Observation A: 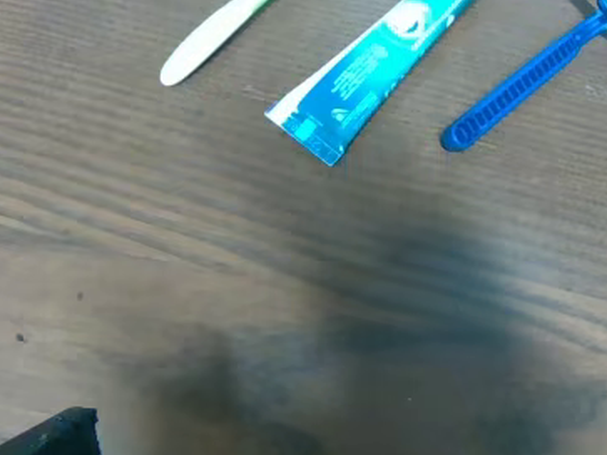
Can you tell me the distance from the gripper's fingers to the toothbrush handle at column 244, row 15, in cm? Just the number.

19.1

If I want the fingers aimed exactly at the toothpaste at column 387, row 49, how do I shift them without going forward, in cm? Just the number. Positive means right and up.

[1.6, 4.6]

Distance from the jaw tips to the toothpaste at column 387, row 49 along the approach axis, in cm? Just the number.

15.7

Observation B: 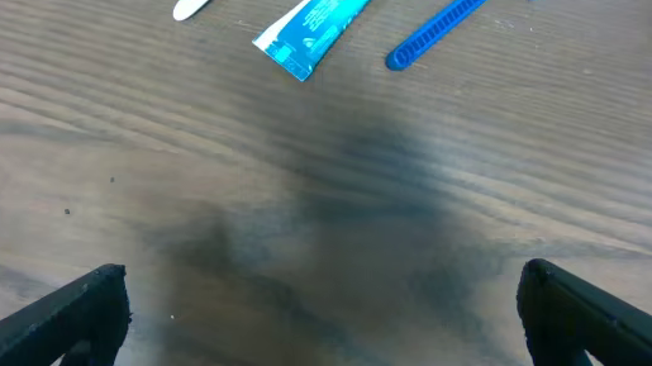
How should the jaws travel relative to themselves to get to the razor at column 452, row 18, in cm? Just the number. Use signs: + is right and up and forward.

[7.5, 3.3, 15.9]

